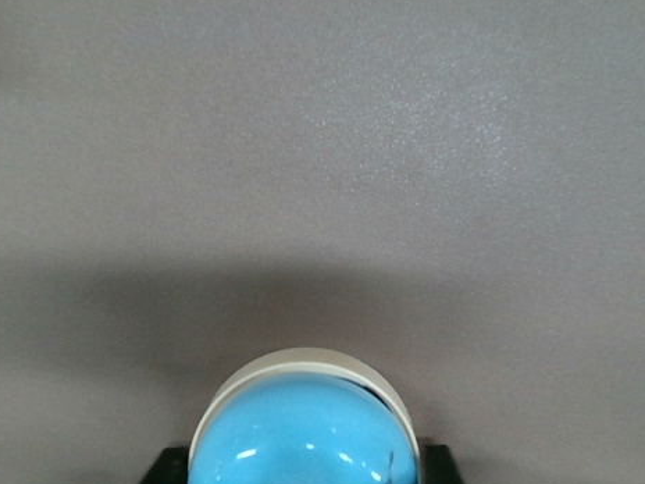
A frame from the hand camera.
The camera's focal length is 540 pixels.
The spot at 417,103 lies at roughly 14.6 cm from the camera.
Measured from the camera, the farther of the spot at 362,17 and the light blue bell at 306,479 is the spot at 362,17.
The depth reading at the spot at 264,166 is 14.9 cm.
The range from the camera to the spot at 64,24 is 14.9 cm.
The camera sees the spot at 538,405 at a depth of 15.0 cm.
